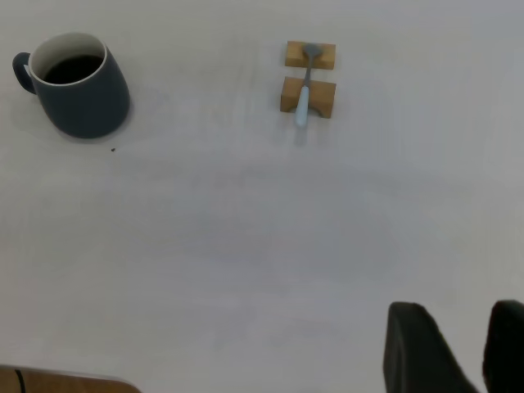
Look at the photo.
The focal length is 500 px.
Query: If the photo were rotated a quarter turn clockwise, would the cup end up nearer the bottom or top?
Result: top
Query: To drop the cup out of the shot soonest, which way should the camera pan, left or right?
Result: right
